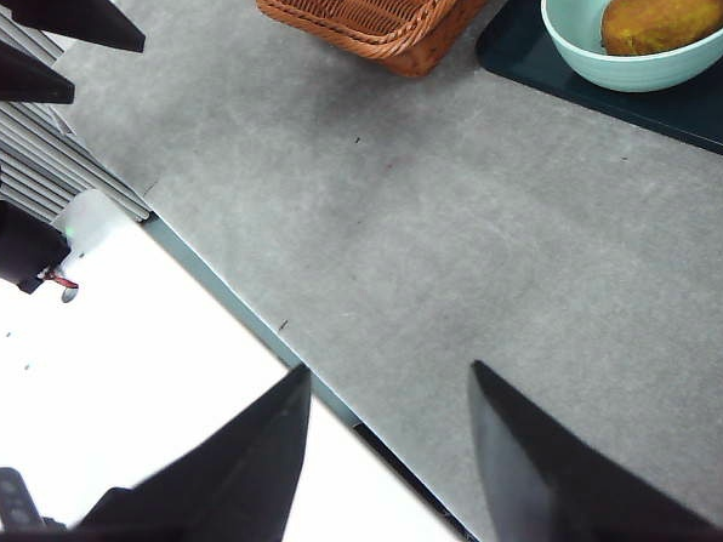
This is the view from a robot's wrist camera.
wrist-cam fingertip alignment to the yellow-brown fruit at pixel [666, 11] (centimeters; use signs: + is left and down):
-16.2, -8.6
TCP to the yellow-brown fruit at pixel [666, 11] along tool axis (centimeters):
24.2
